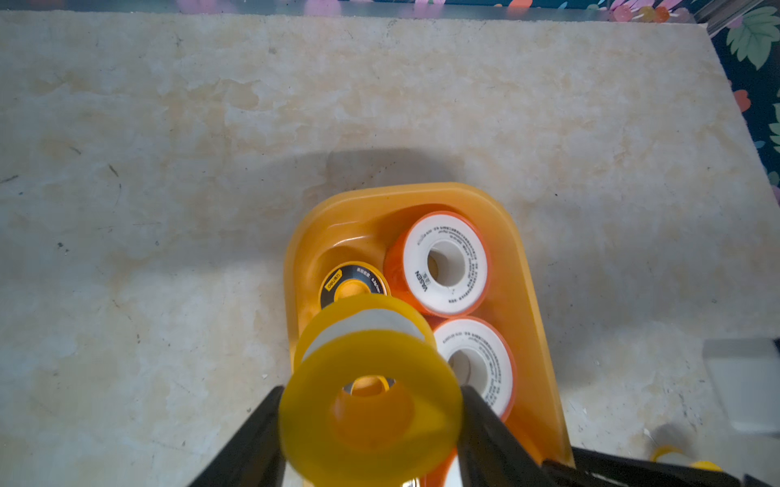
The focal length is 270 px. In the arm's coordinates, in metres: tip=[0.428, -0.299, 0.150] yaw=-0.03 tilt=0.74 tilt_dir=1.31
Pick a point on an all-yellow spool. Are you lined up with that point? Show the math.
All-yellow spool: at (312, 405)
Where the gripper would land if it went straight down: (378, 398)
Offset right in the picture: about -0.023 m
Offset up in the picture: about 0.004 m
Picture right, in the arm's axes = (cos(yaw), sin(yaw)) = (cos(-0.03), sin(-0.03)) = (1.000, -0.030)
Picture up, in the arm's axes = (-sin(yaw), cos(yaw)) = (0.030, 1.000)
Move = offset right * picture right + offset up * picture up = -0.023 * (1.000, -0.030) + 0.004 * (0.030, 1.000) = (-0.023, 0.005) m
New position = tip + move = (0.428, -0.299) + (-0.023, 0.005) = (0.405, -0.294) m
Length of the move = sqrt((-0.023)^2 + 0.005^2) = 0.024 m
Lined up (within 0.02 m)? 0.024 >= 0.02, so no
